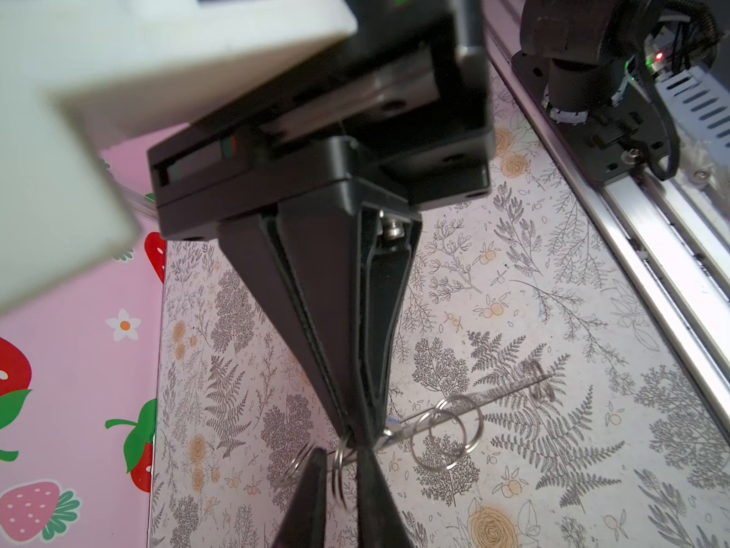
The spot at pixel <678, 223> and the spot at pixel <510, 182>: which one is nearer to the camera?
The spot at pixel <678, 223>

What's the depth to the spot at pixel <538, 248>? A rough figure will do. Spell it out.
Thirty-four centimetres

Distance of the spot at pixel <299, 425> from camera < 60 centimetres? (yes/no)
Yes

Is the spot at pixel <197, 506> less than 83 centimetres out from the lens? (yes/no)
Yes

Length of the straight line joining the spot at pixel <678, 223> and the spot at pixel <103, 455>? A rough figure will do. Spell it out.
Eighty centimetres

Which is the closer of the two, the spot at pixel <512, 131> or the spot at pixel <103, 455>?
The spot at pixel <512, 131>

